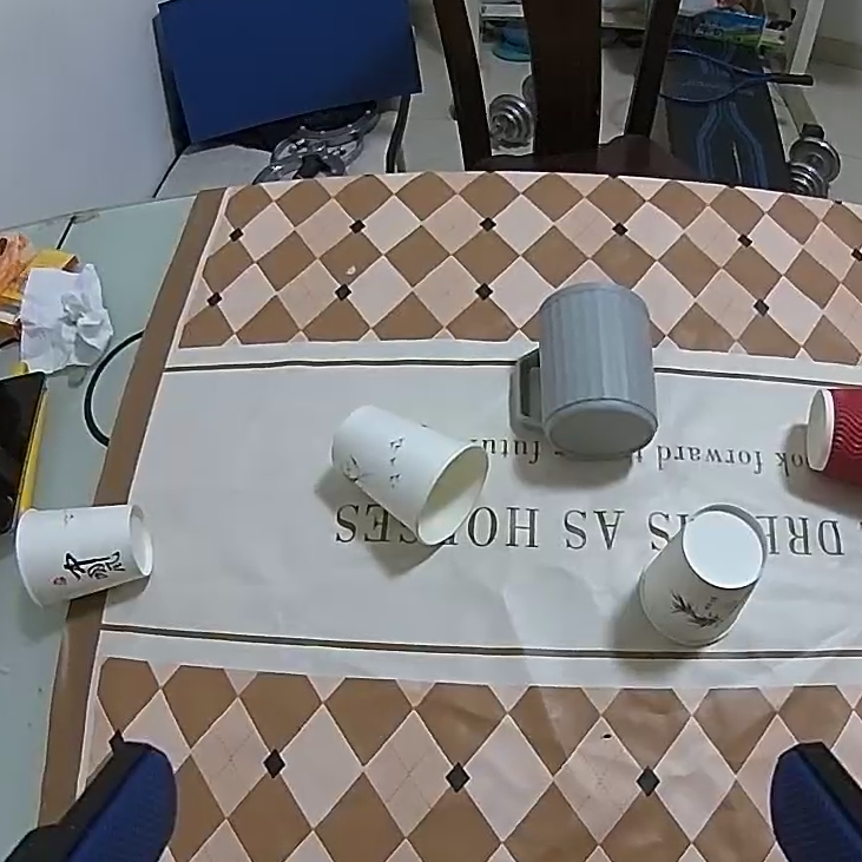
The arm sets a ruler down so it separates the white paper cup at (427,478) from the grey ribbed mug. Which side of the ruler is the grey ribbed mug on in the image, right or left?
right

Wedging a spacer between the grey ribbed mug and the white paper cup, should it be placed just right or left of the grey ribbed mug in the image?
left

